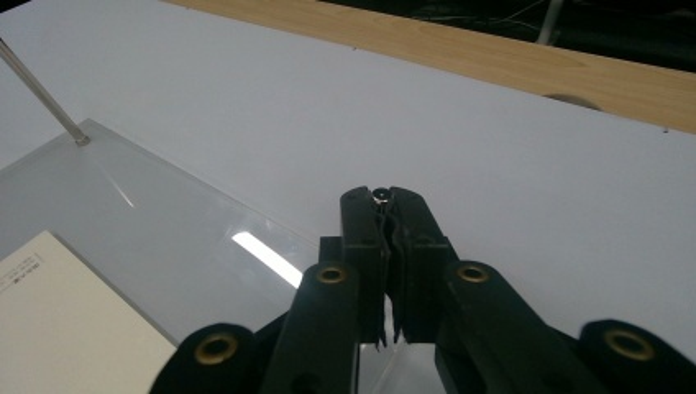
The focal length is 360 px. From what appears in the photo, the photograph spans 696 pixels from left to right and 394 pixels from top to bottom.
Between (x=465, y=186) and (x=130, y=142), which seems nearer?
(x=465, y=186)

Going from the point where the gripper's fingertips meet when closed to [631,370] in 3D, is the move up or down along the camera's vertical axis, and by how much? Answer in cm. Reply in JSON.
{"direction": "down", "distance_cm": 1.8}

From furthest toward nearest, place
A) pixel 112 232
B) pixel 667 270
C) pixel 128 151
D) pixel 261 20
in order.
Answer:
pixel 261 20
pixel 128 151
pixel 112 232
pixel 667 270

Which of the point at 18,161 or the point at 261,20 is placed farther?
the point at 261,20

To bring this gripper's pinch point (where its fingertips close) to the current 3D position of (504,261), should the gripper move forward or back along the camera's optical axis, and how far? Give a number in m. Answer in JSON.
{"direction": "forward", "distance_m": 0.041}

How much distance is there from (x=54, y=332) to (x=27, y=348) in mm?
10

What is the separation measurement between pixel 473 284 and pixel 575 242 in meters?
0.117

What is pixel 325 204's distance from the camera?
180mm

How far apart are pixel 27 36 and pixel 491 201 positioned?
1.447ft

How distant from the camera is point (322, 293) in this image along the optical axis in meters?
0.066

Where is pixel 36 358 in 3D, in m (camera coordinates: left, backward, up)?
(0.125, -0.143, -0.065)

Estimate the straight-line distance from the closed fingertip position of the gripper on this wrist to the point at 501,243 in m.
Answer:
0.077

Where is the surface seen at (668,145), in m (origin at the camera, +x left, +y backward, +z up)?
(-0.170, -0.187, 0.027)

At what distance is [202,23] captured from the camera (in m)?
0.331

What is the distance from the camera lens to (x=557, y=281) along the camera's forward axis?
0.477ft

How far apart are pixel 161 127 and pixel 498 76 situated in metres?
0.242

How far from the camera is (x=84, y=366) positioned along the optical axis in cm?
13.9

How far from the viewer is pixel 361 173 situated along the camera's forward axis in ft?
0.630

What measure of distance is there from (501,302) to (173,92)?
267 millimetres

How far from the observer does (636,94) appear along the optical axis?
23.8 cm

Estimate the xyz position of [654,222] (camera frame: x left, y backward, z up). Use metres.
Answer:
(-0.138, -0.159, -0.012)

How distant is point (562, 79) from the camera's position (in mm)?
258

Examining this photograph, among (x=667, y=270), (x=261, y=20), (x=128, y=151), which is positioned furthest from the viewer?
(x=261, y=20)

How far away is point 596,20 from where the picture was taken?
1.465 m

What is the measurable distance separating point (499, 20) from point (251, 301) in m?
1.717

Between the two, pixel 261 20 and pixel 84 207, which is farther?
pixel 261 20

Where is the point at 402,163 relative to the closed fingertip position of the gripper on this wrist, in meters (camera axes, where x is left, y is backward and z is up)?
(-0.021, -0.082, 0.025)
